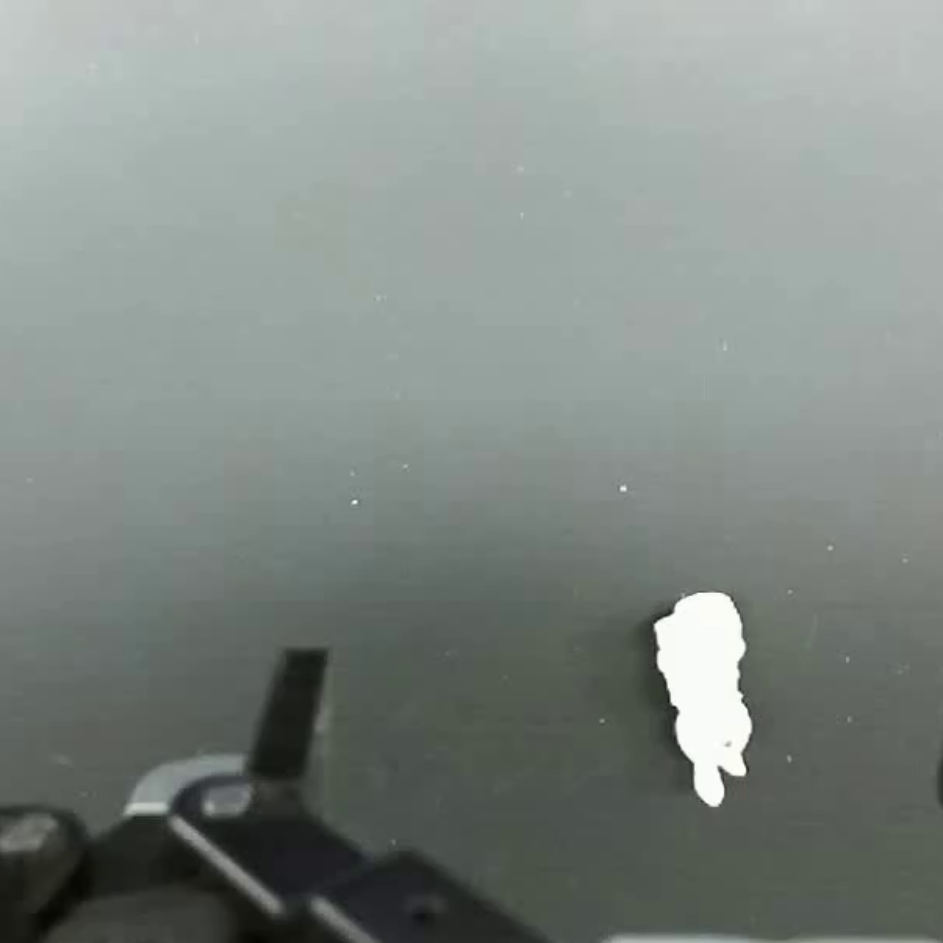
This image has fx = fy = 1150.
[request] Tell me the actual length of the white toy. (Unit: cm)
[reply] 10.2 cm
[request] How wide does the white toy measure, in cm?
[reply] 3.6 cm
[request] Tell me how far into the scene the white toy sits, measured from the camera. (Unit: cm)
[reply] 52.0 cm
